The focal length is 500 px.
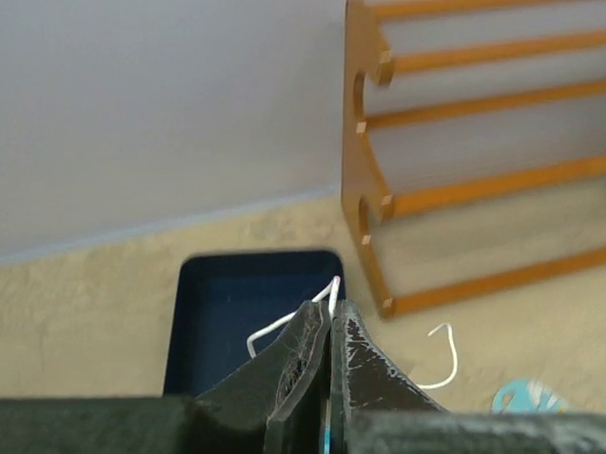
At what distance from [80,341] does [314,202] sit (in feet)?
1.09

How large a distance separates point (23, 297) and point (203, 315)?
220 millimetres

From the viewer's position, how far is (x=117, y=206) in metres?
0.65

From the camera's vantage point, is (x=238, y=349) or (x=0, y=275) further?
(x=0, y=275)

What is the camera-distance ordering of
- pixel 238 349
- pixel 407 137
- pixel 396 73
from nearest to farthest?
pixel 396 73, pixel 238 349, pixel 407 137

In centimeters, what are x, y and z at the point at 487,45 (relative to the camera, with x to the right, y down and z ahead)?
(16.1, -15.8, 41.8)

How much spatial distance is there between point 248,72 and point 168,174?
0.555 ft

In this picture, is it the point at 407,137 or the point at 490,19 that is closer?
the point at 490,19

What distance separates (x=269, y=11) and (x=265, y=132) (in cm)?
15.2

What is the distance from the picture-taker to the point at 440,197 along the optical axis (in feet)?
1.60

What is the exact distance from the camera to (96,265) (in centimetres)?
65.5

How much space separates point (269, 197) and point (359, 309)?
20.6 centimetres

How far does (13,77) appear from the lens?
491 mm

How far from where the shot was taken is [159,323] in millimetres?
600

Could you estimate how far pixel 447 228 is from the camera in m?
0.66

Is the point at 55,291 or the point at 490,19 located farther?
the point at 55,291

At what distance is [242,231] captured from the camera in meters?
0.68

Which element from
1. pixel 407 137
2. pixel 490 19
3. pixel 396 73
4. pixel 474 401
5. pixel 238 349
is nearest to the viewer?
pixel 396 73

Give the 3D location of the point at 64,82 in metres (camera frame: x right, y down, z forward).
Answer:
(-0.229, -0.139, 0.506)

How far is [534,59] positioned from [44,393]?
661mm

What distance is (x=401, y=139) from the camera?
0.62 metres

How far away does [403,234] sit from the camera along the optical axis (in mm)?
658

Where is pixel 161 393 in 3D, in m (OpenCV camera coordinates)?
(-0.149, 0.177, 0.549)
